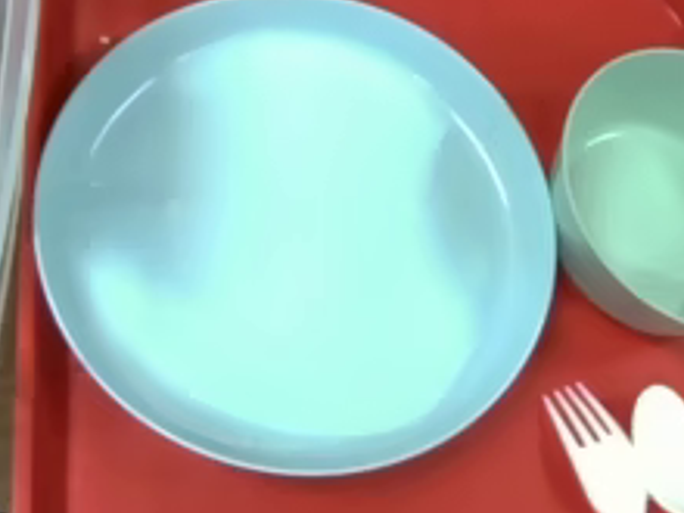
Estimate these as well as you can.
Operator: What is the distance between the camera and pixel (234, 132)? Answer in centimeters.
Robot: approximately 39.0 centimeters
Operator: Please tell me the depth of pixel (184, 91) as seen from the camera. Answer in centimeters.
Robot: approximately 39.1 centimeters
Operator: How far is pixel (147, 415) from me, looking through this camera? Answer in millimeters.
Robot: approximately 337 millimeters
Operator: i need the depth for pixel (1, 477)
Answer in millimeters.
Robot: approximately 337 millimeters
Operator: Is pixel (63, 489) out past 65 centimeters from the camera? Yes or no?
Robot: no
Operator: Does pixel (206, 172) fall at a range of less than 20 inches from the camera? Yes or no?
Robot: yes
